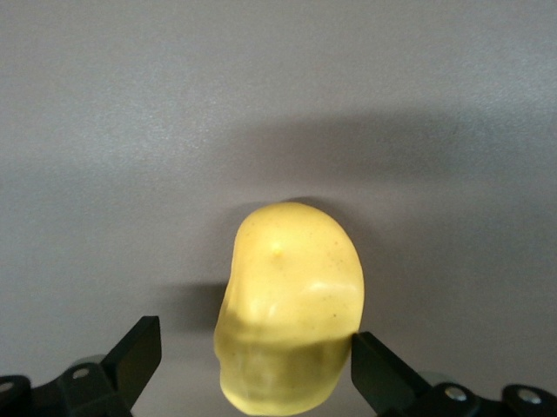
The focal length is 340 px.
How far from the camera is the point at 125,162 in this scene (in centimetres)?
15.9

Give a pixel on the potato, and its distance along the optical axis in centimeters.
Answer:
(289, 306), 13.1 centimeters

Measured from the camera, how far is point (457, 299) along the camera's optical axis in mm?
159

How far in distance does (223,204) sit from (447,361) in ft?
0.443

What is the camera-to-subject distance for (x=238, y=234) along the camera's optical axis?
149mm

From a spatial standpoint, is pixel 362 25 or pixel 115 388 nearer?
pixel 115 388

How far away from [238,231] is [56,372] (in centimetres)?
14.2

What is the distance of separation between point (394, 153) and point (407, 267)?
54 millimetres

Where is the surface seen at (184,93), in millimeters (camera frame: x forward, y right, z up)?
(150, -43, 53)

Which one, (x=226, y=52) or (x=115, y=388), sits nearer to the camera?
(x=115, y=388)

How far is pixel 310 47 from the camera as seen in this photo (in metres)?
0.142

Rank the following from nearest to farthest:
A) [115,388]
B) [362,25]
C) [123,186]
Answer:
1. [115,388]
2. [362,25]
3. [123,186]

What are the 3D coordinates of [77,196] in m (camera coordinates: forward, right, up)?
(0.165, -0.100, 0.008)

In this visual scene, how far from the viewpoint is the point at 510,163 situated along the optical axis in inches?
5.72

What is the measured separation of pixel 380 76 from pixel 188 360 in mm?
170

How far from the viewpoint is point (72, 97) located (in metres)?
0.155

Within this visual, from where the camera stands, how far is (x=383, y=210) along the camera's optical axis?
0.503 feet

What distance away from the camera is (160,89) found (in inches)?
5.93
